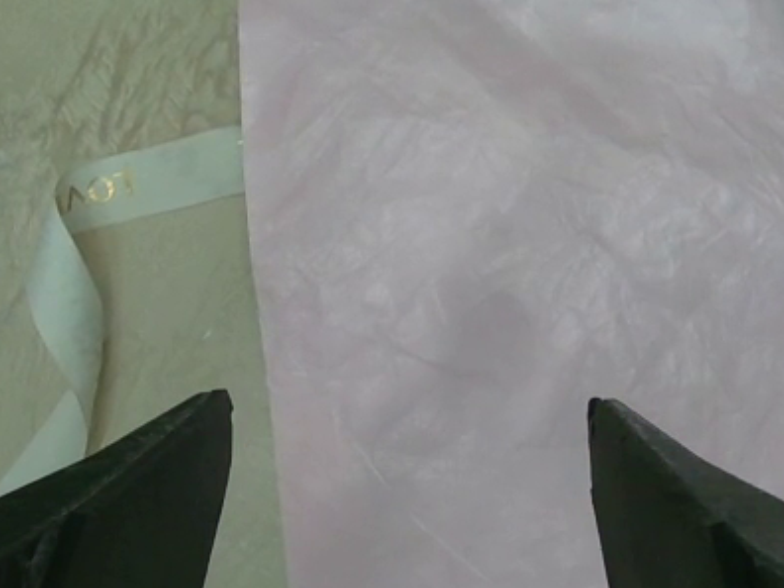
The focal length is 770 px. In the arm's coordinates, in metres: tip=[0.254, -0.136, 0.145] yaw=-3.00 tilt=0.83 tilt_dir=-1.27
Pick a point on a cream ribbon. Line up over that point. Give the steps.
Cream ribbon: pixel (196, 169)
Where the gripper would land: (483, 342)
Error right in the image ≈ -0.108 m
Error up in the image ≈ 0.063 m
Image right, in the arm's axes = (cos(yaw), sin(yaw)) = (cos(-3.00), sin(-3.00)) = (-0.990, -0.141)
Image up, in the arm's axes = (-sin(yaw), cos(yaw)) = (0.141, -0.990)
Move = error right * image right + error up * image up = -0.108 * (-0.990, -0.141) + 0.063 * (0.141, -0.990) = (0.116, -0.047) m
New position = tip + move = (0.254, -0.136) + (0.116, -0.047) = (0.370, -0.183) m
Distance to move = sqrt(0.116^2 + (-0.047)^2) = 0.125 m
Lined up already (within 0.02 m)? 0.125 >= 0.02, so no
